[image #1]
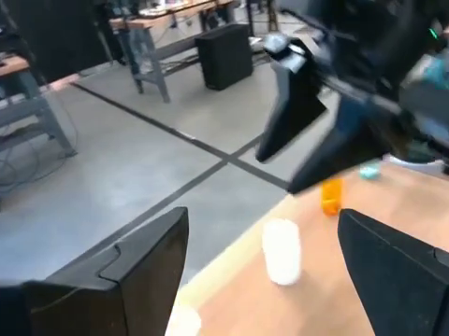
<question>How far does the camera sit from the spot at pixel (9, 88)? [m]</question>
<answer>Roughly 2.66 m</answer>
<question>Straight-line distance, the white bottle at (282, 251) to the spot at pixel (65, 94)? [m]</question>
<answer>Roughly 4.78 m</answer>
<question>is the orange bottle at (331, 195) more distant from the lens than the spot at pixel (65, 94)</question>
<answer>No</answer>
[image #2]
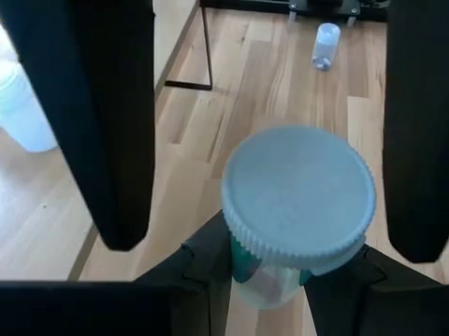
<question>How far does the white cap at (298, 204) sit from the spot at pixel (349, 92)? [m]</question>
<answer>Roughly 0.45 m</answer>
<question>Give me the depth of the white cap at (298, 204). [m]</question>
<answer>Roughly 0.06 m</answer>
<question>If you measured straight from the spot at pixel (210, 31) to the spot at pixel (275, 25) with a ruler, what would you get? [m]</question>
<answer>Roughly 0.12 m</answer>
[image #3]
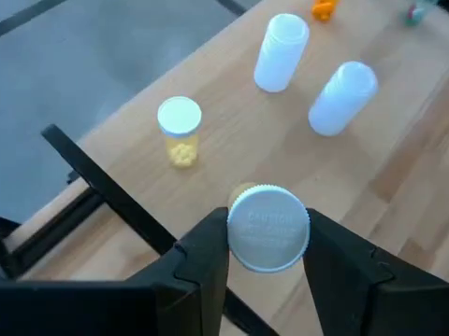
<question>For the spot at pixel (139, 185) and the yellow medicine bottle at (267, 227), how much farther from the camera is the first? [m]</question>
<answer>Roughly 0.14 m</answer>
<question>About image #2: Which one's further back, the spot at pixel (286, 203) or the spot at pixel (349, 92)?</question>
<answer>The spot at pixel (349, 92)</answer>
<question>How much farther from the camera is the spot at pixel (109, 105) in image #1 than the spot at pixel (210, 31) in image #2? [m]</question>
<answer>3.17 m</answer>
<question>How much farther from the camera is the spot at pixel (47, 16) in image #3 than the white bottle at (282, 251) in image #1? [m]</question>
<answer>1.25 m</answer>
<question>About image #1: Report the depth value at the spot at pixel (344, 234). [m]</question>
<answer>Roughly 0.10 m</answer>
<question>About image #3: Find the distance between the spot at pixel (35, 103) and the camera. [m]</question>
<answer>Roughly 1.33 m</answer>
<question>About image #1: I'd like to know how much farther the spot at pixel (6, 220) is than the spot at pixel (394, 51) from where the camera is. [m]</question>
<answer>Roughly 2.03 m</answer>
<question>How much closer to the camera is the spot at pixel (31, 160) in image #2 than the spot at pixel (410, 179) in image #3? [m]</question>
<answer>0.19 m</answer>
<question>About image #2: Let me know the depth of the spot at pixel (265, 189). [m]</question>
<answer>Roughly 0.06 m</answer>
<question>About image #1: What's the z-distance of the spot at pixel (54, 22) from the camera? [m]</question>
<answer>Roughly 4.05 m</answer>
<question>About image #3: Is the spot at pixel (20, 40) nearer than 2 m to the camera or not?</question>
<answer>Yes</answer>
